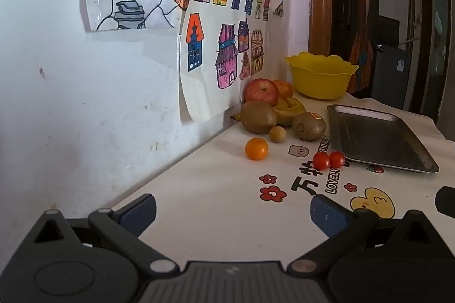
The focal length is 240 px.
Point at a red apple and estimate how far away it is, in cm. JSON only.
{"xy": [261, 90], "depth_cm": 47.6}
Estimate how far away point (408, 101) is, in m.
2.075
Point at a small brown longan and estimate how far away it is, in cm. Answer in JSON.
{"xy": [277, 134], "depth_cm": 38.6}
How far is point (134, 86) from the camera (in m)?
0.235
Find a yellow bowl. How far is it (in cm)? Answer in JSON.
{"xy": [321, 75], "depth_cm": 58.7}
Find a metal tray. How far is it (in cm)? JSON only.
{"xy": [378, 137], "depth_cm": 42.9}
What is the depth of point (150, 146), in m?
0.277
